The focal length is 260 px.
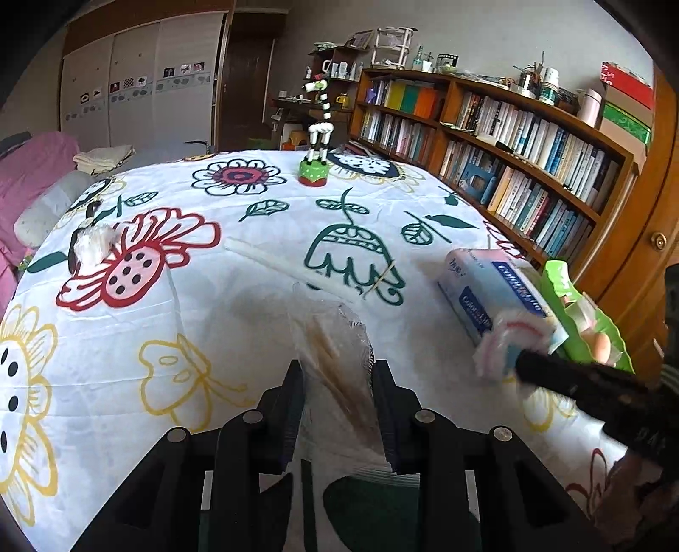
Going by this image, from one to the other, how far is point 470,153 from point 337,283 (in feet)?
3.607

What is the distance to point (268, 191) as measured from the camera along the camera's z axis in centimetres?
32.7

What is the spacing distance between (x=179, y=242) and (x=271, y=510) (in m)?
0.249

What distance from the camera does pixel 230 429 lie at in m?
0.072

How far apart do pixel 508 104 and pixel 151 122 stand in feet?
11.749

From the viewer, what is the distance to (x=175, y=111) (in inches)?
82.60

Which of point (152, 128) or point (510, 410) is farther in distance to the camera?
point (152, 128)

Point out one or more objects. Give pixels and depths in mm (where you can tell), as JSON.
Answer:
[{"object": "tablecloth", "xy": [255, 340], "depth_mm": 177}, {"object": "clear bag", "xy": [335, 340]}]

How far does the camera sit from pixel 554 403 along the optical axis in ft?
0.591

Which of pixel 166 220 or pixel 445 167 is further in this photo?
pixel 445 167

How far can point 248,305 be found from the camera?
0.196m

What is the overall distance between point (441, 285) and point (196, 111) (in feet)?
11.835

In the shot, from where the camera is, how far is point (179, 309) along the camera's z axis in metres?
0.178

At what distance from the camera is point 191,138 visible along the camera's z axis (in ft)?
8.116

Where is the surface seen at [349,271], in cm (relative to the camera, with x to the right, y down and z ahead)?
(0.8, -2.6, 24.6)

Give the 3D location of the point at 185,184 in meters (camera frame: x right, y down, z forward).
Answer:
(-0.234, -0.172, 0.315)

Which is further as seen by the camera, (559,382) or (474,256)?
(474,256)

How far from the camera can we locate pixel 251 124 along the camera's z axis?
353.5cm
